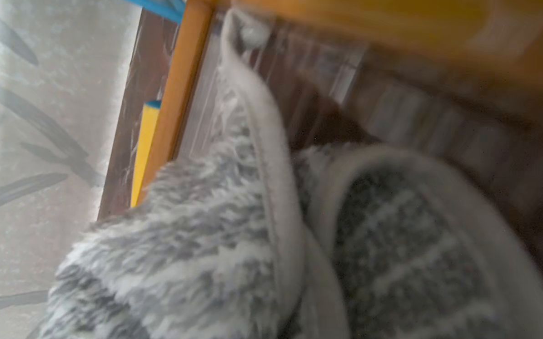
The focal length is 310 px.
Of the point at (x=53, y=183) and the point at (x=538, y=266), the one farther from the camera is the point at (x=53, y=183).
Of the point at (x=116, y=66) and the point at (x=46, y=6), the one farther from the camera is the point at (x=116, y=66).
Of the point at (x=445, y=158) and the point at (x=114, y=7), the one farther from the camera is the point at (x=114, y=7).
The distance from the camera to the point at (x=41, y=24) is 30 cm.
